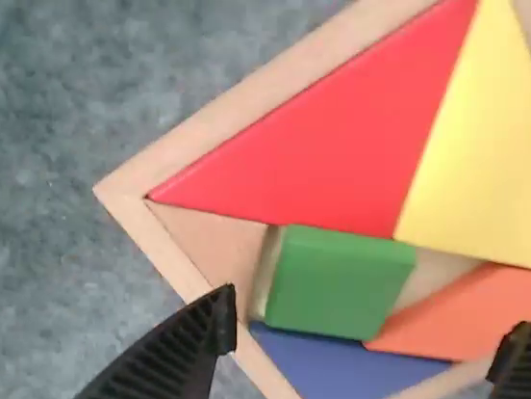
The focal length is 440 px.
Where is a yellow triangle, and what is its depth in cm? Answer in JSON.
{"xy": [489, 197], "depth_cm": 12.2}
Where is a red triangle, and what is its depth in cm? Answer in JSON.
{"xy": [329, 161], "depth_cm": 12.0}
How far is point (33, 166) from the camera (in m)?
0.13
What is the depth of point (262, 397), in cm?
16.7
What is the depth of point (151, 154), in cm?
12.2
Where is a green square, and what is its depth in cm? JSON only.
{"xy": [337, 283], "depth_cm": 13.2}
